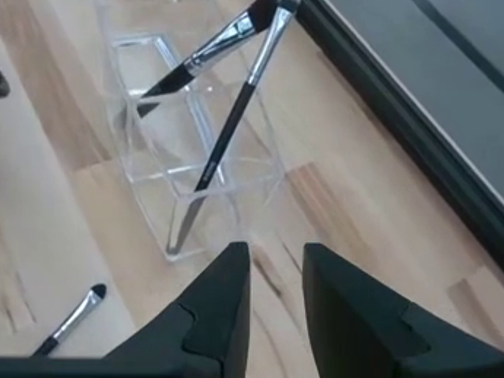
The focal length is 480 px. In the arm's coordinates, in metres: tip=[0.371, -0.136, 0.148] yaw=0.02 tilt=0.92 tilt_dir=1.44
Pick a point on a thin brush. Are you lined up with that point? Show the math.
Thin brush: pixel (289, 2)
Spot straight below the gripper: (188, 376)
Error right in the picture ≈ 0.027 m
Error up in the picture ≈ 0.152 m
Picture right, in the arm's axes = (cos(yaw), sin(yaw)) = (cos(0.02), sin(0.02)) = (1.000, 0.020)
Picture up, in the arm's axes = (-sin(yaw), cos(yaw)) = (-0.020, 1.000)
Move = error right * picture right + error up * picture up = 0.027 * (1.000, 0.020) + 0.152 * (-0.020, 1.000) = (0.024, 0.153) m
Goal = tip + move = (0.371, -0.136) + (0.024, 0.153) = (0.395, 0.017) m
Distance to move = sqrt(0.024^2 + 0.153^2) = 0.155 m
Lined up (within 0.02 m)? 0.155 >= 0.02, so no
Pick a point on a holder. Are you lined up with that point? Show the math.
Holder: pixel (159, 16)
Spot straight below the gripper: (188, 376)
Error right in the picture ≈ -0.037 m
Error up in the picture ≈ 0.263 m
Picture right, in the arm's axes = (cos(yaw), sin(yaw)) = (cos(0.02), sin(0.02)) = (1.000, 0.020)
Picture up, in the arm's axes = (-sin(yaw), cos(yaw)) = (-0.020, 1.000)
Move = error right * picture right + error up * picture up = -0.037 * (1.000, 0.020) + 0.263 * (-0.020, 1.000) = (-0.042, 0.262) m
Goal = tip + move = (0.371, -0.136) + (-0.042, 0.262) = (0.329, 0.126) m
Distance to move = sqrt((-0.042)^2 + 0.262^2) = 0.265 m
Lined up (within 0.02 m)? 0.265 >= 0.02, so no
